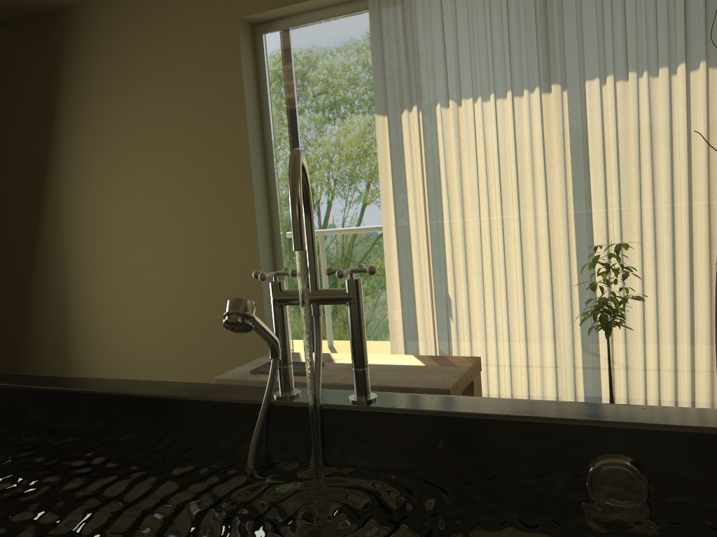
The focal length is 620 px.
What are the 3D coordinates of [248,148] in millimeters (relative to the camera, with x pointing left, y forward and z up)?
(663, 3757, 669)

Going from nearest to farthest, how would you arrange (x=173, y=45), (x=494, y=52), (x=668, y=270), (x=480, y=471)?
(x=480, y=471) → (x=668, y=270) → (x=494, y=52) → (x=173, y=45)

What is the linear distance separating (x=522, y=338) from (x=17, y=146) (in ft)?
12.6

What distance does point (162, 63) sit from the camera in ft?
13.0

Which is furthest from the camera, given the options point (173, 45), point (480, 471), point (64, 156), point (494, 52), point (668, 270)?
point (64, 156)

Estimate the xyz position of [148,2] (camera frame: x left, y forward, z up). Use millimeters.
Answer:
(1337, 3959, 1638)

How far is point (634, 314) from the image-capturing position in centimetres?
291

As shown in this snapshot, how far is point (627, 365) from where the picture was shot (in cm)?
295

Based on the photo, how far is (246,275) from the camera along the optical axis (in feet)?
12.6

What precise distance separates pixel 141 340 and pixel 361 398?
349cm

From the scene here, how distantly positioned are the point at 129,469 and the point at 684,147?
263 cm

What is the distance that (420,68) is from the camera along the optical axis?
3.23m

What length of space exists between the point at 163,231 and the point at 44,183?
114 cm

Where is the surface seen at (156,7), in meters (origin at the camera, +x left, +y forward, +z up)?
(1.28, 3.94, 1.60)

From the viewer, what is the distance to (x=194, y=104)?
12.8 feet

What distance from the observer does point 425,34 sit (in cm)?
320

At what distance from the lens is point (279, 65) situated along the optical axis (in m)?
3.81

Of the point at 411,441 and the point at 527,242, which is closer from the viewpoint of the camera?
the point at 411,441

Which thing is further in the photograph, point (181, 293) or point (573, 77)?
point (181, 293)

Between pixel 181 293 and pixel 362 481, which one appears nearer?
pixel 362 481

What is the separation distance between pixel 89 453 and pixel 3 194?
4.10 metres

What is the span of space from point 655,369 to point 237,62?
2.84 metres

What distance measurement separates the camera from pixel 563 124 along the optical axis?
2962mm
